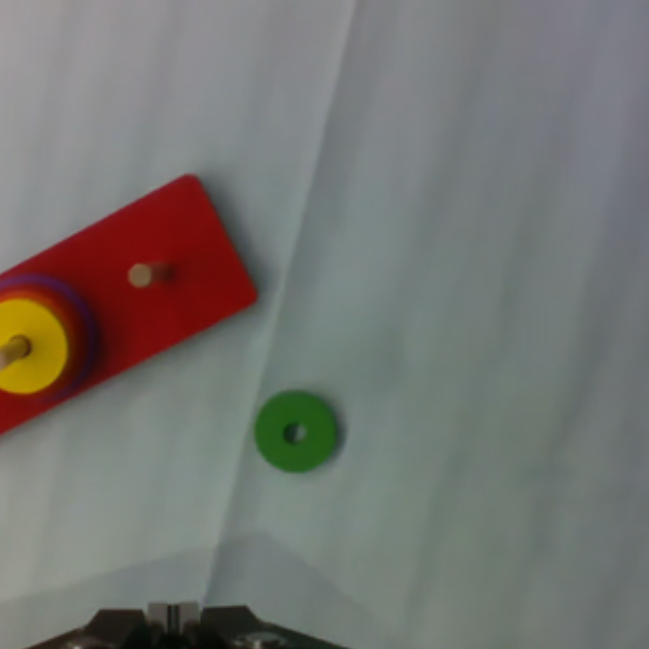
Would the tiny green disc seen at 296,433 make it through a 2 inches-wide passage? yes
